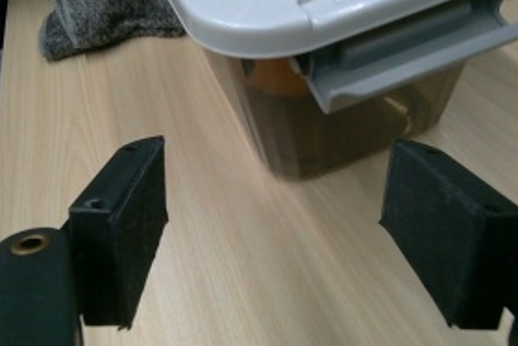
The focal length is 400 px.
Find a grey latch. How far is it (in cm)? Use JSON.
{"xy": [415, 52], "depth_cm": 16.1}
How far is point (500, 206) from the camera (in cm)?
6.9
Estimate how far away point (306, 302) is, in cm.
20.7
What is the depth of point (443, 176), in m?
0.079
